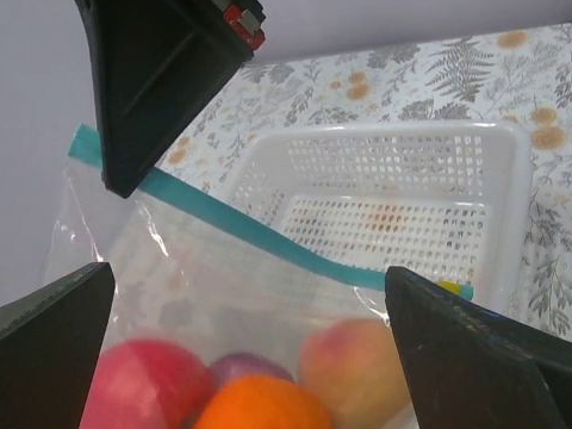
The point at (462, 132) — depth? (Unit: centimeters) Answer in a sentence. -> The distance between the lens and the point at (462, 132) is 52.3 centimeters.
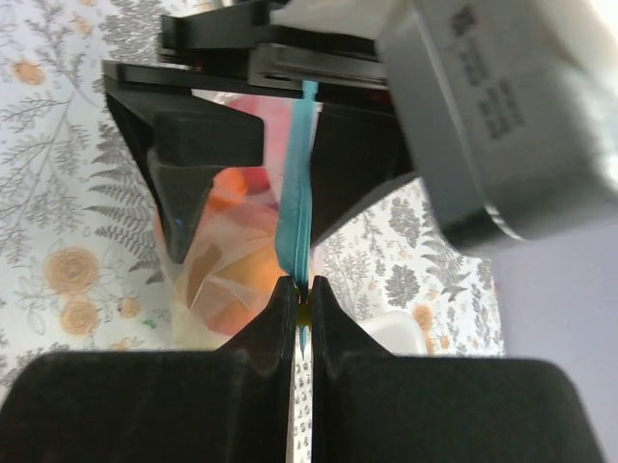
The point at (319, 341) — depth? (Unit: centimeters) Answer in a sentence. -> The distance between the lens and the point at (319, 341) is 8.3 centimeters.
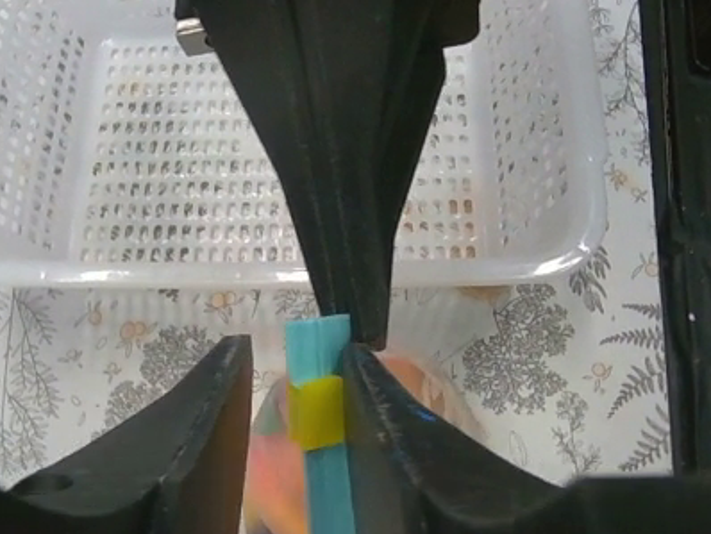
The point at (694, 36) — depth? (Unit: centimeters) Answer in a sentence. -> The distance between the lens and the point at (694, 36) is 49.3 centimeters.
